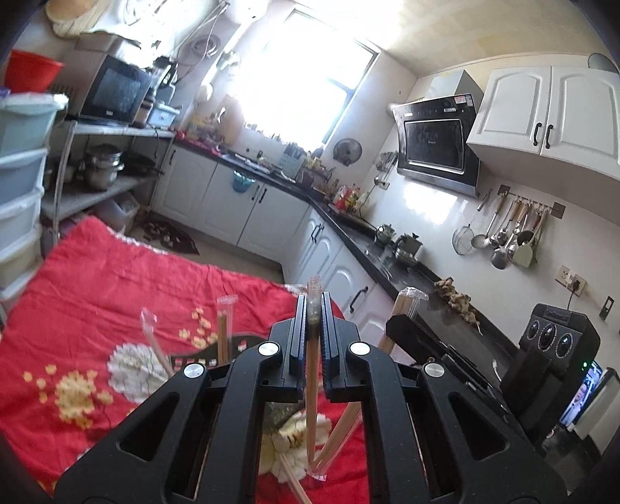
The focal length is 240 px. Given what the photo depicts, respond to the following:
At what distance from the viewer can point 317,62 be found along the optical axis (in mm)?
2048

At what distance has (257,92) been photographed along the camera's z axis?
2061 mm

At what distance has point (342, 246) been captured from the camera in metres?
1.223

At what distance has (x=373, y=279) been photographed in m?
0.891

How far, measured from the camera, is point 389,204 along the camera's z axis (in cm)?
194.7

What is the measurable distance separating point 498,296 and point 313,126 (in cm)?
226.4

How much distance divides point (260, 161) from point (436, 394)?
7.532 feet

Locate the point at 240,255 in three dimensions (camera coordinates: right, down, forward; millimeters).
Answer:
(-609, 74, 2045)

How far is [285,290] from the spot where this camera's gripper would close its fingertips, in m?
0.601

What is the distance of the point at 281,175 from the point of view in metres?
2.170

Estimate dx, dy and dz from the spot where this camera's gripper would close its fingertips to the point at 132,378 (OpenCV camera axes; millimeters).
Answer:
(-254, 155, 103)

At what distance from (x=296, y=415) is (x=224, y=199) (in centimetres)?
174.4

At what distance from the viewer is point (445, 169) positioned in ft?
4.221

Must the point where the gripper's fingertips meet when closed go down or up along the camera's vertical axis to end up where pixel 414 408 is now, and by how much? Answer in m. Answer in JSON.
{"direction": "down", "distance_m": 0.019}

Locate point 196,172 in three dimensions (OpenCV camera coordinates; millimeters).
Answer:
(-885, -585, 1667)

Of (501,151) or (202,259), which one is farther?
(202,259)

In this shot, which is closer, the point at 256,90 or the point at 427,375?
the point at 427,375

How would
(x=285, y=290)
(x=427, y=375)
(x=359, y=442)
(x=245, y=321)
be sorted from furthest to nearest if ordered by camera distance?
(x=285, y=290) > (x=245, y=321) > (x=359, y=442) > (x=427, y=375)

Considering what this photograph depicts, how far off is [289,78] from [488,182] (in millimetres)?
2139

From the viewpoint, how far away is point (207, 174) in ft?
5.553

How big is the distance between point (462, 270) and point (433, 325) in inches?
27.31

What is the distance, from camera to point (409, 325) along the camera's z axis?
0.143 meters

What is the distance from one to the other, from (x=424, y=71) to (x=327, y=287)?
2.677 meters

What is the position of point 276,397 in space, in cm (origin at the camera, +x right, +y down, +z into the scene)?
(-1.1, 4.8, 6.5)

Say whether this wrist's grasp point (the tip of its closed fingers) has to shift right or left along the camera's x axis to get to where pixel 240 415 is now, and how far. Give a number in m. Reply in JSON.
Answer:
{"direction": "left", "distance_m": 0.017}

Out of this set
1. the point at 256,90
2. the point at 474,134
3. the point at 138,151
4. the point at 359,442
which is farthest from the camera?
the point at 256,90
